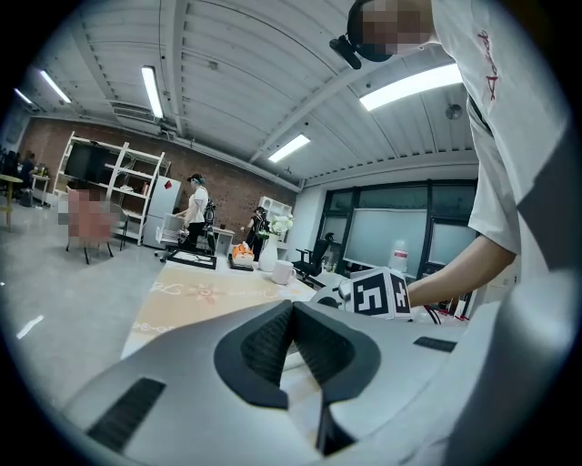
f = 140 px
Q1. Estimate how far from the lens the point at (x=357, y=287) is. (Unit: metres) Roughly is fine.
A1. 0.18 metres

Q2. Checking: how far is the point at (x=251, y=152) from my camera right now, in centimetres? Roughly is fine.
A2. 334 centimetres

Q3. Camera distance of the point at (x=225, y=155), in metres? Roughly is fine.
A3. 3.04 metres

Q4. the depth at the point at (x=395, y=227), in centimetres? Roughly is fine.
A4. 240 centimetres

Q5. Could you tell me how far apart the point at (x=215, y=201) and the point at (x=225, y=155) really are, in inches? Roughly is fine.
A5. 49 inches

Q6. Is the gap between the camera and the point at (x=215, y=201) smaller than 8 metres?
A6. Yes

